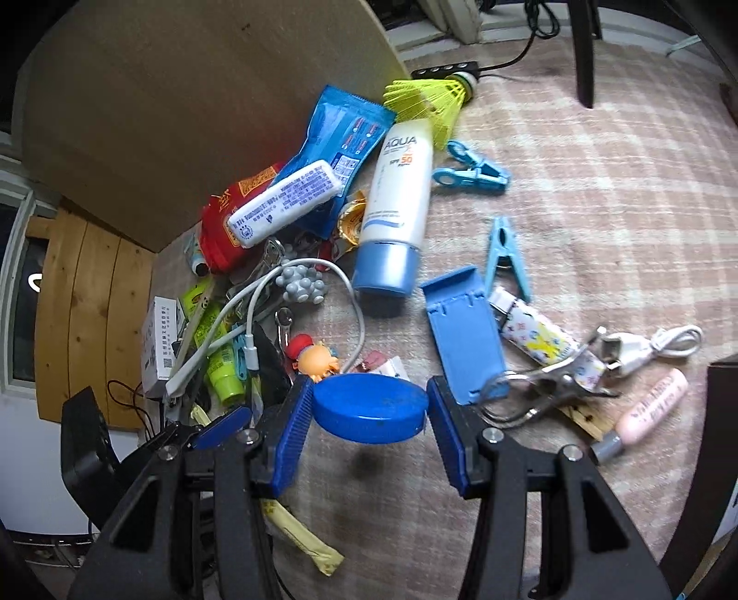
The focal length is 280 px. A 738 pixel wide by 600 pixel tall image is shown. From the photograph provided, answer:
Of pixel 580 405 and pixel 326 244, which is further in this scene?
pixel 326 244

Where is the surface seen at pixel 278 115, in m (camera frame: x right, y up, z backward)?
(-0.082, 0.174, -0.209)

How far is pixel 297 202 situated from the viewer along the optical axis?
16.3cm

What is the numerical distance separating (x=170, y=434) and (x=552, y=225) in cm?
31.9

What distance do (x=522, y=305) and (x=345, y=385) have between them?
0.343 feet

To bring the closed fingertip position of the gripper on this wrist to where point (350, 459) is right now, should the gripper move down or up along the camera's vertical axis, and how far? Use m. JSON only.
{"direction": "down", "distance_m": 0.077}

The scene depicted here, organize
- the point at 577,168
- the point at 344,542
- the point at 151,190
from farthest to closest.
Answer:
1. the point at 151,190
2. the point at 344,542
3. the point at 577,168

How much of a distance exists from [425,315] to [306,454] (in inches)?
5.80

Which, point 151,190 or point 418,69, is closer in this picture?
point 418,69

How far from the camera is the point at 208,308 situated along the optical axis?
0.275 metres

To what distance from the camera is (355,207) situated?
190 millimetres

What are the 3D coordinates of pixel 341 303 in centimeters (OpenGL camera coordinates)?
(-1.9, 0.2, -21.2)

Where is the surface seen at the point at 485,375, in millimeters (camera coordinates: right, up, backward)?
(67, -40, -148)

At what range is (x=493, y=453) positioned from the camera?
69 mm

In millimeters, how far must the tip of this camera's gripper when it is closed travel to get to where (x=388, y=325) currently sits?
67

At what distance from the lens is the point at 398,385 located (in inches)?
5.01

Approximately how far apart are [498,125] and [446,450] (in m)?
0.219

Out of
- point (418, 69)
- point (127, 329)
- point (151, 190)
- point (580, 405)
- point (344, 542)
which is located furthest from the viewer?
point (127, 329)

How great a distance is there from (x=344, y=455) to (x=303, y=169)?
0.199 m

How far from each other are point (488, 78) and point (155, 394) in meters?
0.550

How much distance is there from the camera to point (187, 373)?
0.247 m

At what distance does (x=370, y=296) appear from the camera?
201 millimetres

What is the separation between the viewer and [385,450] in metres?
0.177

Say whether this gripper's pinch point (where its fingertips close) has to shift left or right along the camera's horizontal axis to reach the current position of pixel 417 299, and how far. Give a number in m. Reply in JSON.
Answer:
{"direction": "right", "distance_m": 0.031}

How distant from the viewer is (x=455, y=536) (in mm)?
140

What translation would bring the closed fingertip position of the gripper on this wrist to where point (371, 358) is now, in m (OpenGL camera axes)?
(0.002, 0.002, -0.056)

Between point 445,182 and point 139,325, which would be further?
point 139,325
